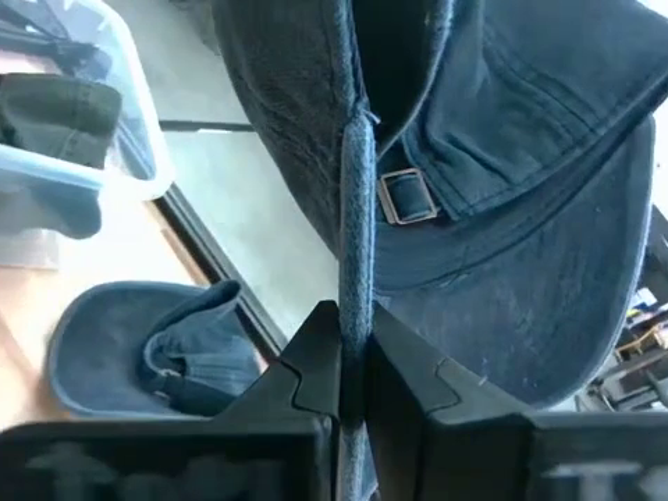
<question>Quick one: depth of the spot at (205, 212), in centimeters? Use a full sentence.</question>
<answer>The range from the camera to the spot at (205, 212) is 203.8 centimeters.</answer>
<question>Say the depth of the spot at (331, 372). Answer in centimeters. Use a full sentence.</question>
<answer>The depth of the spot at (331, 372) is 7.0 centimeters.</answer>
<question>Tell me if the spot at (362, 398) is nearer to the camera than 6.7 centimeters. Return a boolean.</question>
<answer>False</answer>
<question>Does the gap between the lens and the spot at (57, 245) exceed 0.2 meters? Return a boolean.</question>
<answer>True</answer>
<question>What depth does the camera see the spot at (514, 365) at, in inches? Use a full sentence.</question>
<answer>The spot at (514, 365) has a depth from the camera of 6.9 inches.</answer>
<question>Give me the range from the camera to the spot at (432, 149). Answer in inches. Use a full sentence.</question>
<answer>Relative to the camera, the spot at (432, 149) sits at a depth of 7.0 inches.</answer>
